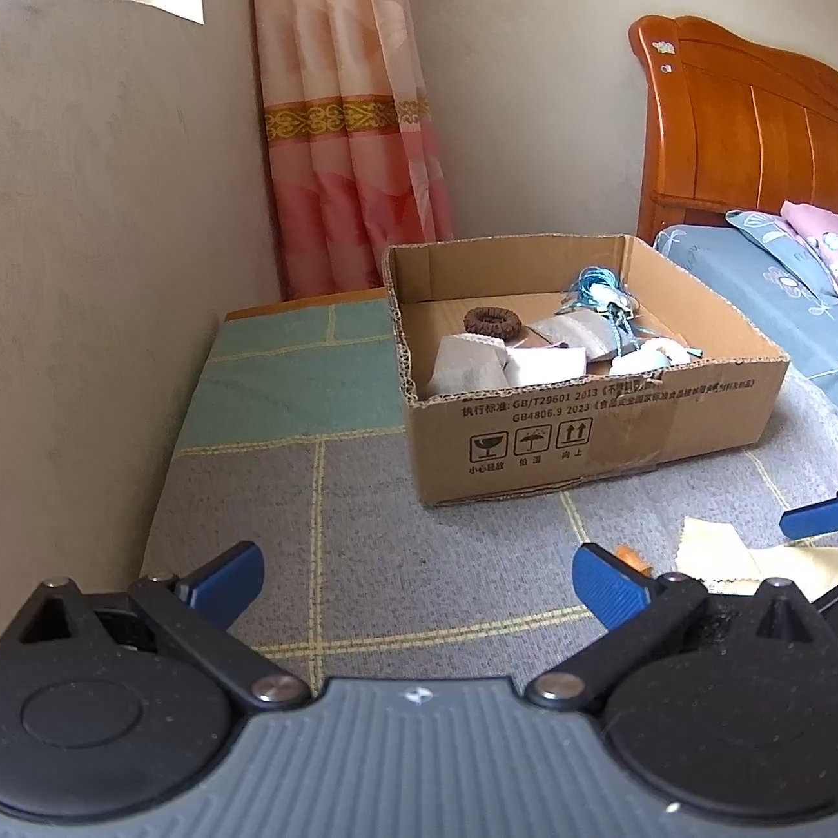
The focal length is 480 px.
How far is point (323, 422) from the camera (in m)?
0.336
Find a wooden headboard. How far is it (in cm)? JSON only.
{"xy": [747, 126], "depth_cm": 87.6}
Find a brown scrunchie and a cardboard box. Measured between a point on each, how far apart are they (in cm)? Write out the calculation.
Brown scrunchie: pixel (489, 321), depth ~ 39.1 cm
Cardboard box: pixel (496, 443), depth ~ 24.3 cm
Difference in the image plane ~ 10.1 cm
Depth difference = 39.1 - 24.3 = 14.8 cm
Distance = sqrt(difference in the image plane**2 + depth difference**2) = sqrt(10.1**2 + 14.8**2) = 17.9 cm
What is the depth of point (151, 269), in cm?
32.2
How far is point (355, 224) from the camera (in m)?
0.783
